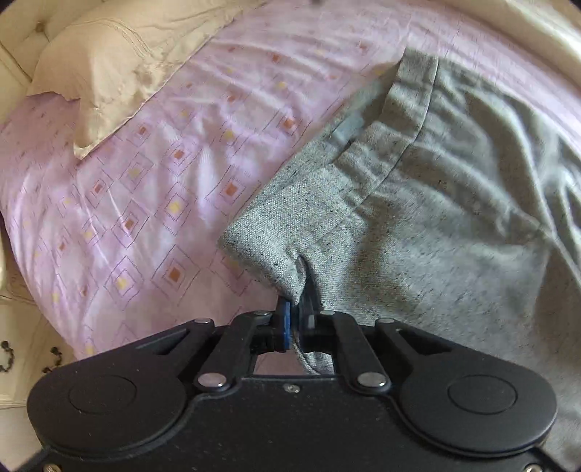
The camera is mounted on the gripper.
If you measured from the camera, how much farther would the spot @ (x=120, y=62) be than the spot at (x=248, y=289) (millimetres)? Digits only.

65

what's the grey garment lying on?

it's lying on a pink patterned cloth.

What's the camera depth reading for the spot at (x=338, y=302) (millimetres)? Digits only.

162

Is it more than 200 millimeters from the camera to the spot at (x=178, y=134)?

Yes.

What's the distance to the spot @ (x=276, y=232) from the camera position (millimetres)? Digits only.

163

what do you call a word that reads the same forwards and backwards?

it's called a palindrome.

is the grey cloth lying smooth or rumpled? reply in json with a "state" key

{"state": "rumpled"}

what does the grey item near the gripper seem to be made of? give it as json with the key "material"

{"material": "woven fabric"}

